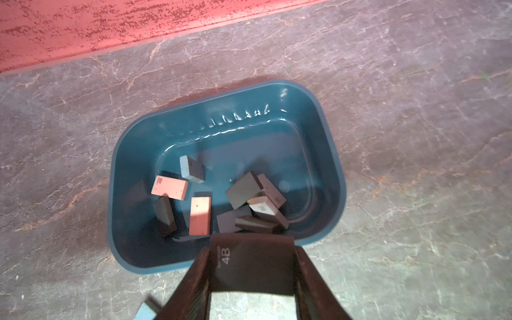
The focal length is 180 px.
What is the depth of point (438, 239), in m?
0.198
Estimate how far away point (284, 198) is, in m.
0.228
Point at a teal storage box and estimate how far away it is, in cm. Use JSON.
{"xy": [235, 132], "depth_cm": 26.3}
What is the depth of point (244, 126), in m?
0.261
